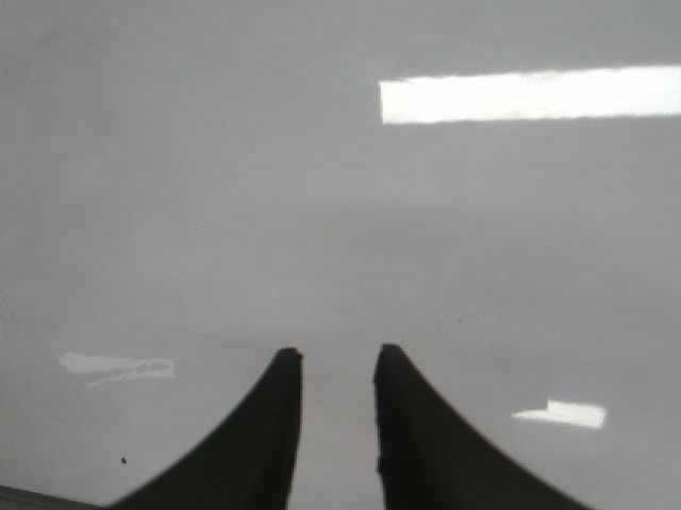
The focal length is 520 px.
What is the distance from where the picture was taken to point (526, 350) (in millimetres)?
240

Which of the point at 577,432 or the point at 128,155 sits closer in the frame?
the point at 577,432

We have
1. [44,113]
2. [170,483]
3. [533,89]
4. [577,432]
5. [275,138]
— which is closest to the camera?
[170,483]

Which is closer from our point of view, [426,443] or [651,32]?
[426,443]

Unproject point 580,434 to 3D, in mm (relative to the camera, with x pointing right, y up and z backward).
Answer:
(104, -84, -232)

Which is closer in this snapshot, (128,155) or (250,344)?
(250,344)

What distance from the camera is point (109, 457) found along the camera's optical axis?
0.889 feet

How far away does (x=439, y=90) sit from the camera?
0.867ft

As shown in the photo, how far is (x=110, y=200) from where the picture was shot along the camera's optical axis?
0.293m

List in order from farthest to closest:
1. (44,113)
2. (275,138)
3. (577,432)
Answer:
1. (44,113)
2. (275,138)
3. (577,432)

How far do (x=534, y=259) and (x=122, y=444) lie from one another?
0.226 metres

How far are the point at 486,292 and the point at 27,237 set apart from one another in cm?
25.6

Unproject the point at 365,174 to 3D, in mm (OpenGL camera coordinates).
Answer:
(11, 35, -266)

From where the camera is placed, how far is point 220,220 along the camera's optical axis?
0.912 feet

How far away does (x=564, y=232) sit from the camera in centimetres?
24.4

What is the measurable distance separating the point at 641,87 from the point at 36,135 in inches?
12.85

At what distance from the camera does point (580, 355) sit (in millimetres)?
236

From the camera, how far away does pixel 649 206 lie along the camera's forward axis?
23.8cm

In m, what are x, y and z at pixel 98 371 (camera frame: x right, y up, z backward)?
(-0.131, -0.068, -0.279)

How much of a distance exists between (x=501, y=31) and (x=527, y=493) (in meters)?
0.247

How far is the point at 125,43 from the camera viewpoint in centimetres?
30.6

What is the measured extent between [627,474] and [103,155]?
30.7 cm

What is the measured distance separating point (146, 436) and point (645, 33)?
12.40 inches
